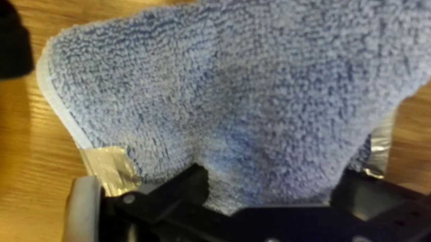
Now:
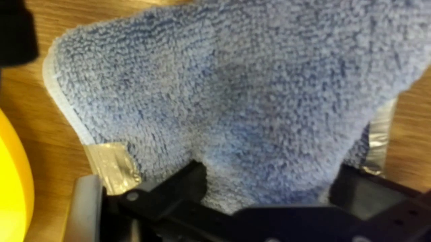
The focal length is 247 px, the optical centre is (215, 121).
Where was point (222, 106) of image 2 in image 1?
moved
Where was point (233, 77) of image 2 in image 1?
moved
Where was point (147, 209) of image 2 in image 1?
on the gripper
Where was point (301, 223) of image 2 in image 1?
on the gripper
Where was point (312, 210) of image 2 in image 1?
on the gripper
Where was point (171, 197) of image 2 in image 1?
on the gripper
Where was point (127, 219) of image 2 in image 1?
on the gripper
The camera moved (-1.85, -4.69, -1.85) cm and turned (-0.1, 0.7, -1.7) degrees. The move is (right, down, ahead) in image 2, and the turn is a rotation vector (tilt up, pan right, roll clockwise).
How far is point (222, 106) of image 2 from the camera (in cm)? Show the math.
Match in image 1: it moved, so can't triangulate
Depth by eye ~ 12.2 cm
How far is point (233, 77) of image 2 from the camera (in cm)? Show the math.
Match in image 1: it moved, so can't triangulate
Depth by eye ~ 11.6 cm
